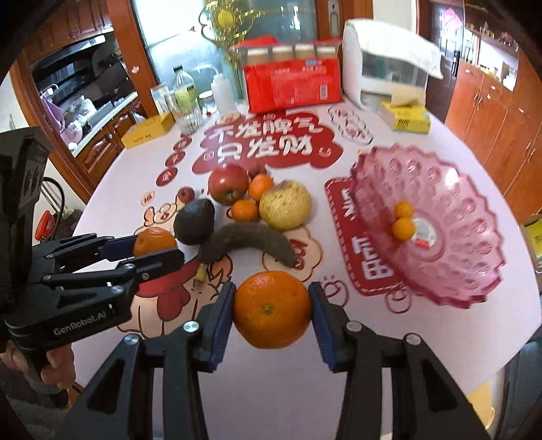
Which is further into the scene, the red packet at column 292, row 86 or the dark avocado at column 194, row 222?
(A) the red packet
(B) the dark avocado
A

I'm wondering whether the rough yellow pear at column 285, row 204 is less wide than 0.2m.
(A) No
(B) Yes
B

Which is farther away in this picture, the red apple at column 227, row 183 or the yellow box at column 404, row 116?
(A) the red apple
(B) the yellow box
B

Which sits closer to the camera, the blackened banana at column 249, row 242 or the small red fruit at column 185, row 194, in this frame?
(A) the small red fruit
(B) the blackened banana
B

